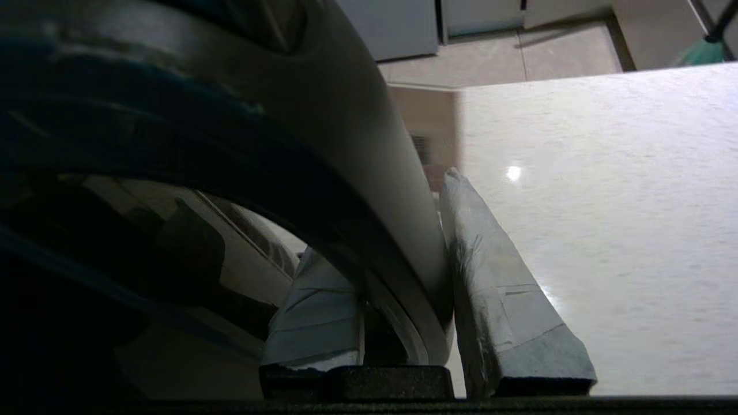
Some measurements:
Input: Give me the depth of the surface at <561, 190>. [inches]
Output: 14.8 inches
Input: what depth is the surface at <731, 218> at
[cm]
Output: 32.3 centimeters
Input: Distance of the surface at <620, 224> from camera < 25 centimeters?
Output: nope
